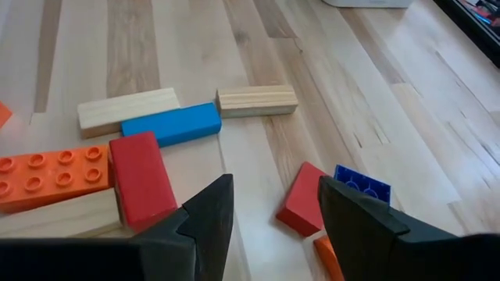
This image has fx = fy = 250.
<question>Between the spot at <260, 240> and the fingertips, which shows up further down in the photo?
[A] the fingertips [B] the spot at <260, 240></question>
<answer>[B] the spot at <260, 240></answer>
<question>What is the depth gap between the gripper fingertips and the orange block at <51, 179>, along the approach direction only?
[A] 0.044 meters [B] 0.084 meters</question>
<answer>[A] 0.044 meters</answer>
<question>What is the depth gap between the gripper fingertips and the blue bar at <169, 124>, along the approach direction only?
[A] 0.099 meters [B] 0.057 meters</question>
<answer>[A] 0.099 meters</answer>
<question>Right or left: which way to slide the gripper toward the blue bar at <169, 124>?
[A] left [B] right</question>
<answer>[A] left</answer>
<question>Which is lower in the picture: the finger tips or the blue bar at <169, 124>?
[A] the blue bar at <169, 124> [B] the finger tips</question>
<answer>[B] the finger tips</answer>
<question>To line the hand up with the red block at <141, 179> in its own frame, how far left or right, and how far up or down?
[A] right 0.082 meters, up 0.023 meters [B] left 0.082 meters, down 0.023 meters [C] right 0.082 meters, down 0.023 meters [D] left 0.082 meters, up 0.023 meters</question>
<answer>[B] left 0.082 meters, down 0.023 meters</answer>
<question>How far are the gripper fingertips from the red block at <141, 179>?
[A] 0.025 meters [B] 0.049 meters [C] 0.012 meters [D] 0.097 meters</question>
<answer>[D] 0.097 meters</answer>
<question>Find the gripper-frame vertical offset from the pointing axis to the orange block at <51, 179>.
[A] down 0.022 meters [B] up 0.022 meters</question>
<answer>[A] down 0.022 meters</answer>
